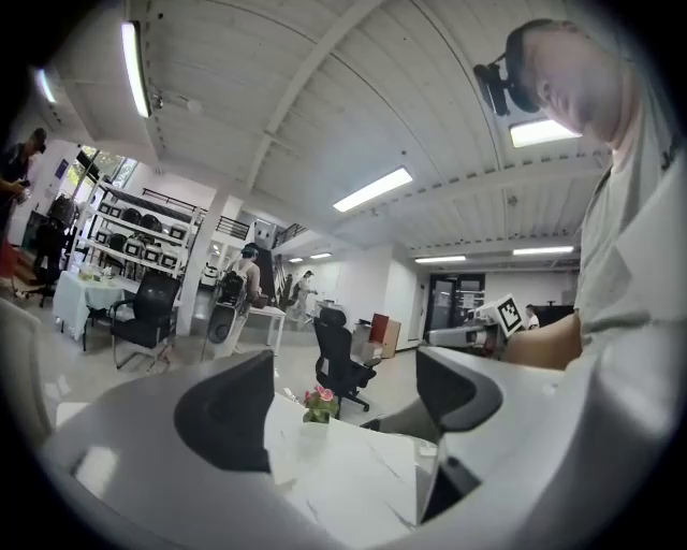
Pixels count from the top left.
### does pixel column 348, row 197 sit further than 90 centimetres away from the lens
yep

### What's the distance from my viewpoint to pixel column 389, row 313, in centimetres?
389.6 centimetres

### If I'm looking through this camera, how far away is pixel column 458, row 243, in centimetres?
333.2 centimetres

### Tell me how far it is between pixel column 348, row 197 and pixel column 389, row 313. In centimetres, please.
296.8 centimetres

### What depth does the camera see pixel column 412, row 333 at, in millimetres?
4719 millimetres

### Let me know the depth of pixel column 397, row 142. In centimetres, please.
145.2 centimetres

